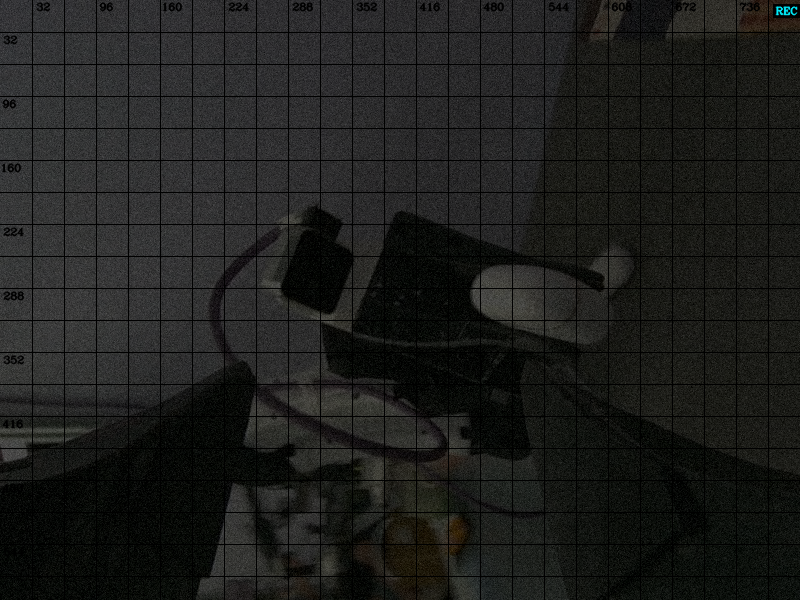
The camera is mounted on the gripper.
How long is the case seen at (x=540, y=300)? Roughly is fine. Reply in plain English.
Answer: Best guess, 0.05m.
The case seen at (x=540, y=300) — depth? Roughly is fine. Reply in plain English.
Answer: Maybe 0.17m.
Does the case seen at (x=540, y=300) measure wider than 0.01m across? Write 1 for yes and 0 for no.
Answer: 1
